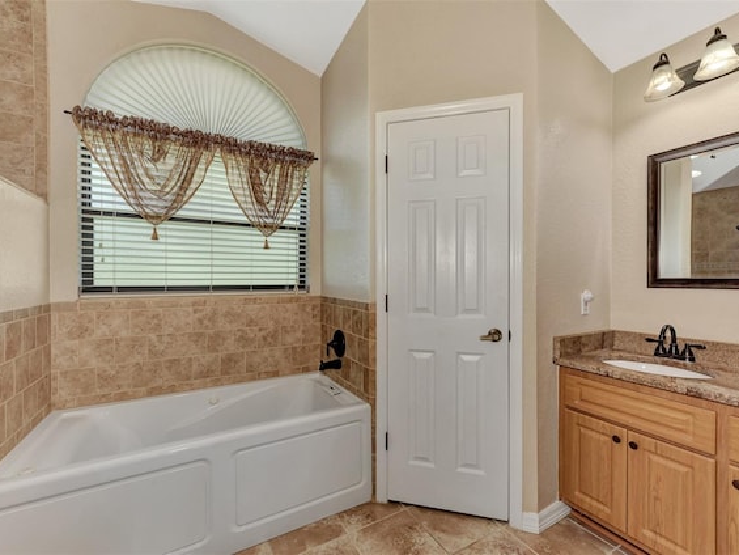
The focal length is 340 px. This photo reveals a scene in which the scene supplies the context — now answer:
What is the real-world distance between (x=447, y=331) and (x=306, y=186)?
1593 millimetres

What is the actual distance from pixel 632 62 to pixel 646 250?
1132 mm

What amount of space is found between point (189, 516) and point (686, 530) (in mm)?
2114

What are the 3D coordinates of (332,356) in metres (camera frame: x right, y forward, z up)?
(-0.27, 2.53, -0.58)

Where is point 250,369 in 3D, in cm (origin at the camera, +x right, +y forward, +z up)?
(-86, 248, -66)

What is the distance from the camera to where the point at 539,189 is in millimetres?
1779

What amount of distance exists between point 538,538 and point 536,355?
0.91 meters

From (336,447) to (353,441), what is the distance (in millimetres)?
108

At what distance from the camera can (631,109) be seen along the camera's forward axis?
2.06 meters

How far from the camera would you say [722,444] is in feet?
4.28

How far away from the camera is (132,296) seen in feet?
7.09

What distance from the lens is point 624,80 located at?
2091mm

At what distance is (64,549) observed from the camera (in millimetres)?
1334

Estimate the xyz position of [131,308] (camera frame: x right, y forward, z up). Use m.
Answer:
(-1.47, 2.13, -0.19)

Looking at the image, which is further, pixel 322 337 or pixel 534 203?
pixel 322 337

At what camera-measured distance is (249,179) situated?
239cm

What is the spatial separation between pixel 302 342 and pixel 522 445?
162 centimetres

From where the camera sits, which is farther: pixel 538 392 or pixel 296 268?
pixel 296 268

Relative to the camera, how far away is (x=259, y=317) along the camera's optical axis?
251 cm

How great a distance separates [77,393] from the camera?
6.57ft
